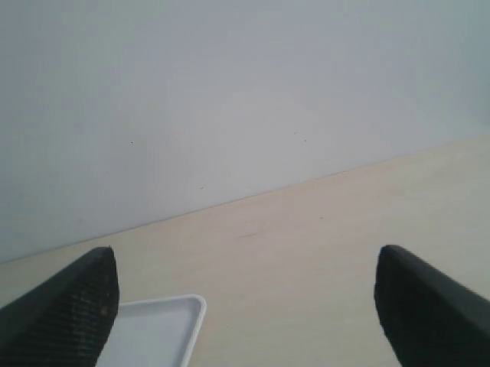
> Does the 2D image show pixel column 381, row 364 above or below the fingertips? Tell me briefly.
Pixel column 381, row 364 appears below the fingertips in the 2D image.
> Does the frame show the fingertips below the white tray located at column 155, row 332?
No.
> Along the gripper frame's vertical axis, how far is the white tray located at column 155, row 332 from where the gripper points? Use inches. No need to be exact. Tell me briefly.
About 10 inches down.
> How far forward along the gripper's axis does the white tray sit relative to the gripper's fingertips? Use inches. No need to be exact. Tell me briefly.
10 inches.
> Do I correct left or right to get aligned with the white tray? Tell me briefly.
Easy: left.
